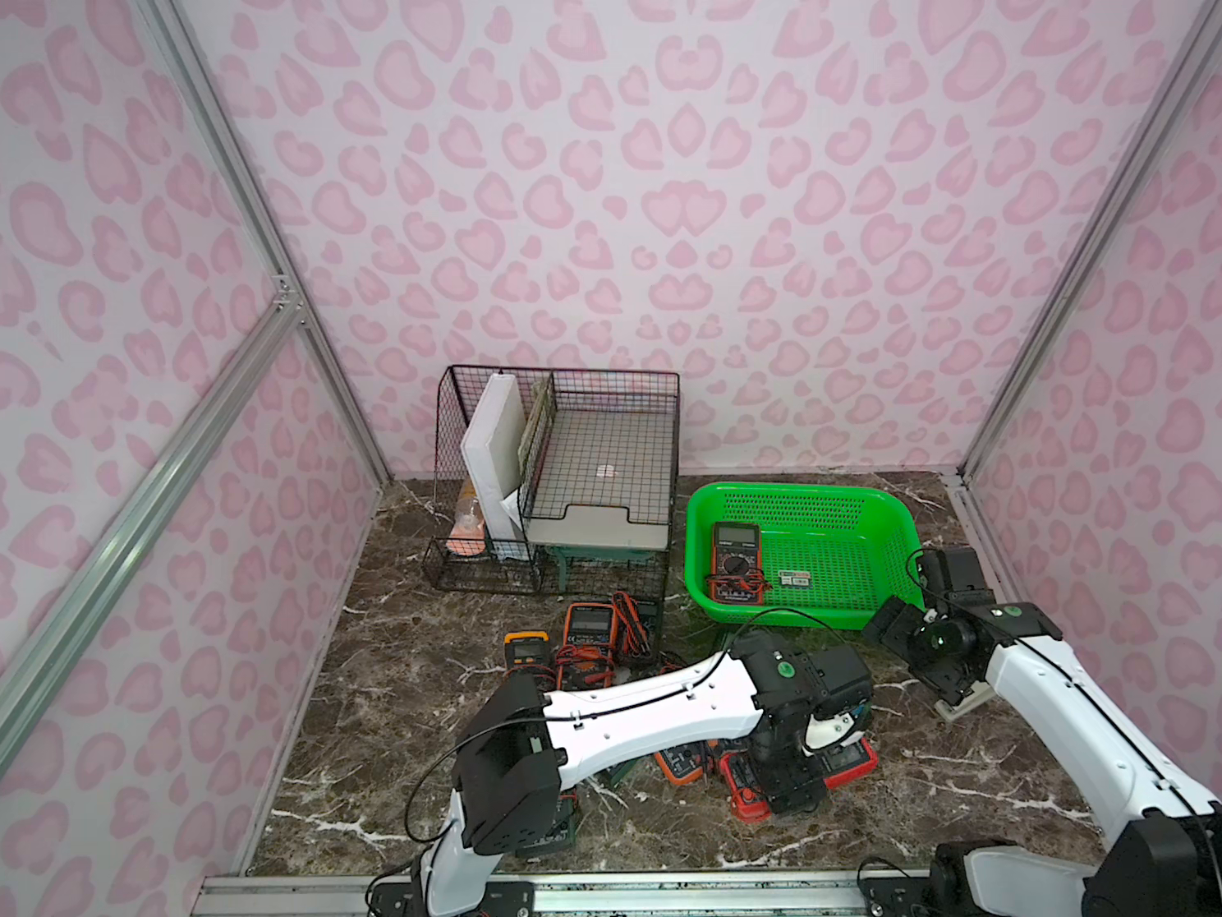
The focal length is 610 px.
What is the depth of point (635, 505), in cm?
90.1
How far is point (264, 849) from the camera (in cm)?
80.6
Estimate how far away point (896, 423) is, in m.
1.19
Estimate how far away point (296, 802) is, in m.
0.84
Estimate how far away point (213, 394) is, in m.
0.78
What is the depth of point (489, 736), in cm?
48.6
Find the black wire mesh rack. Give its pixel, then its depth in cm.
(548, 480), 106.4 cm
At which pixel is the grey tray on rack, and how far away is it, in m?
(593, 469), 1.081 m
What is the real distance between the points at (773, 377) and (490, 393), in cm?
49.8
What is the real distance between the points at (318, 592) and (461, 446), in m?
0.41
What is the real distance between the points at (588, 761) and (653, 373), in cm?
74.4
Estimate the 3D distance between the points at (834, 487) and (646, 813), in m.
0.71
